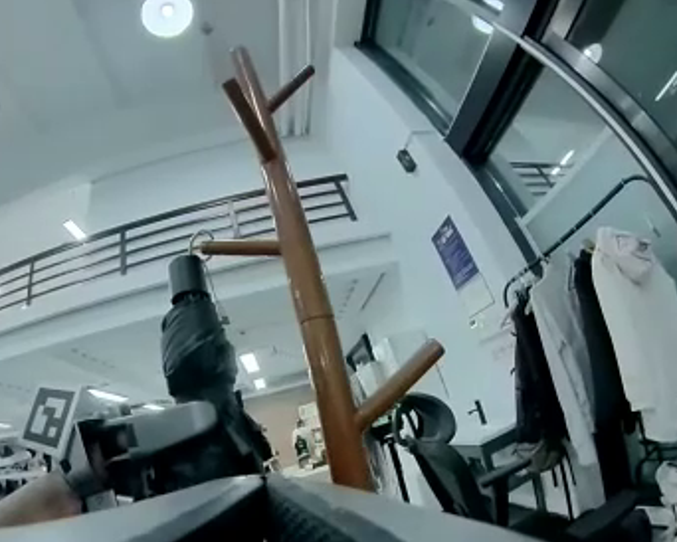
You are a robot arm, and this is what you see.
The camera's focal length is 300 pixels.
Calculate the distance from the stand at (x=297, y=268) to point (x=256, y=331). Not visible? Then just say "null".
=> 363.6 cm
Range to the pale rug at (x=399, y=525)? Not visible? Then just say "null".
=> null
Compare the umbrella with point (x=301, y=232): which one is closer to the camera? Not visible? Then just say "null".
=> the umbrella
